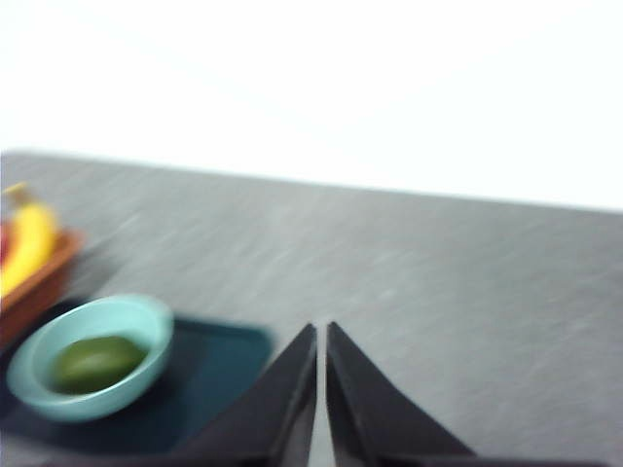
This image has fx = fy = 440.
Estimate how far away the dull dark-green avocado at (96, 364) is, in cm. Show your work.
Real span ≈ 8.6 cm
Endpoints: (49, 372), (146, 356)
Span in the image = √((146 − 49)² + (372 − 356)²) = 98 px
Depth = focal length × real span ÷ span in the image = 440 × 8.6 ÷ 98 = 38.6 cm
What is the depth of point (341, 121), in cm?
70.0
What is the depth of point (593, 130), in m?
0.615
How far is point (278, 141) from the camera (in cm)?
74.8
